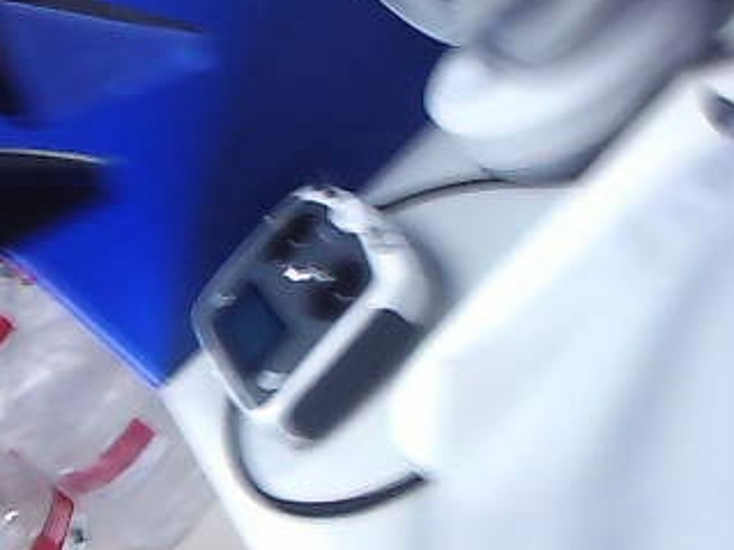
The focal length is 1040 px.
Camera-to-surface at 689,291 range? 30.1 cm
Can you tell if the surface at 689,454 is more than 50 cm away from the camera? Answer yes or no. No
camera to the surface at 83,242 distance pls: 73.7 cm
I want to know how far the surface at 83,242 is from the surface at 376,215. 20.8 cm
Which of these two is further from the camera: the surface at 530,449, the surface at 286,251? The surface at 286,251
